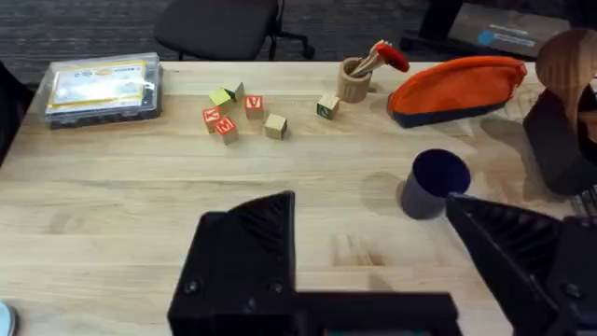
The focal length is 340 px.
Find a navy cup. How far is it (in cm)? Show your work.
Position in the image: (434, 182)
Edge pixels: (403, 211), (457, 157)
Span in the image = √((457 - 403)² + (211 - 157)²) = 76 px
Physical span ≈ 11.3 cm
Distance = focal length · physical span / span in the image = 340 · 11.3 / 76 = 50.6 cm
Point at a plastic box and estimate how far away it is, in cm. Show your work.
Position in the image: (104, 86)
Edge pixels: (36, 97), (162, 84)
Span in the image = √((162 - 36)² + (97 - 84)²) = 127 px
Physical span ≈ 24.3 cm
Distance = focal length · physical span / span in the image = 340 · 24.3 / 127 = 65.1 cm
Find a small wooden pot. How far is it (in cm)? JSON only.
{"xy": [354, 82], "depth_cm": 59.2}
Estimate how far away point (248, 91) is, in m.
0.653
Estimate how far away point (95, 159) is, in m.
0.581
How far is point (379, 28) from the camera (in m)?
2.011
